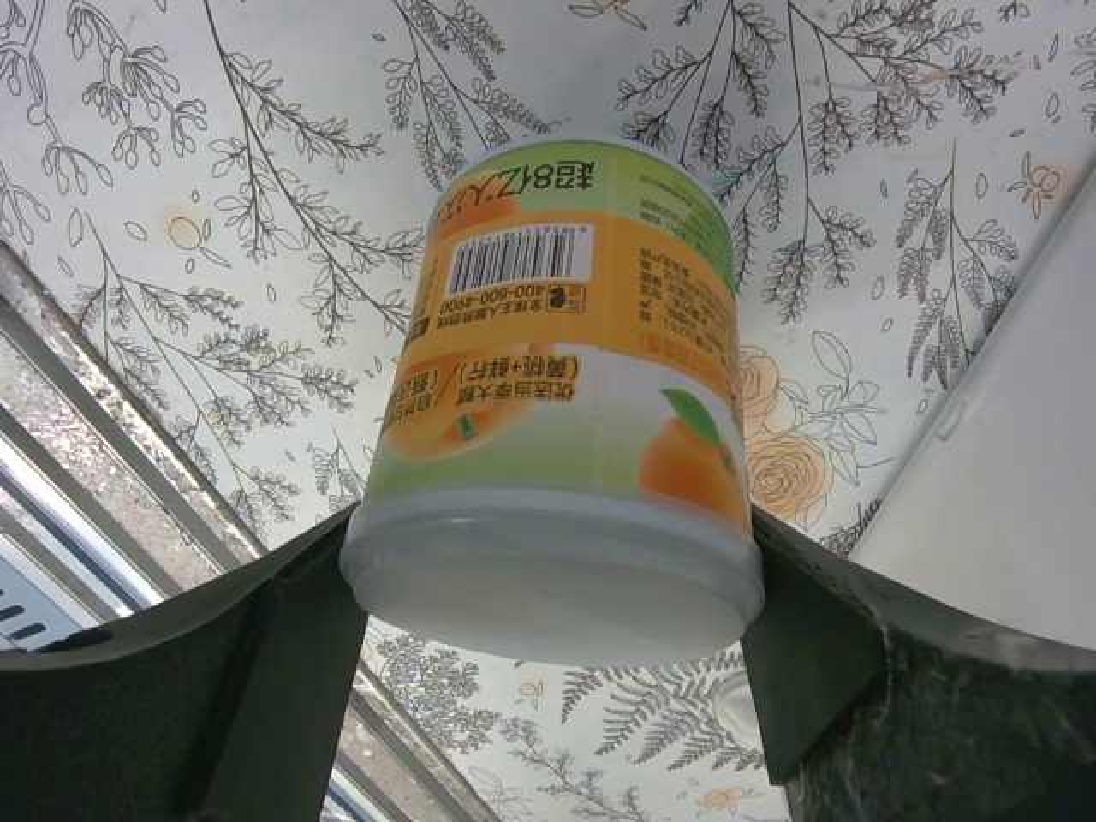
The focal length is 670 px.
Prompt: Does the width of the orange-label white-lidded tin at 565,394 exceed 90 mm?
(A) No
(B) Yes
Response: A

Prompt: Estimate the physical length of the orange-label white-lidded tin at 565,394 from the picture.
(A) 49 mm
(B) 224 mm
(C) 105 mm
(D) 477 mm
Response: C

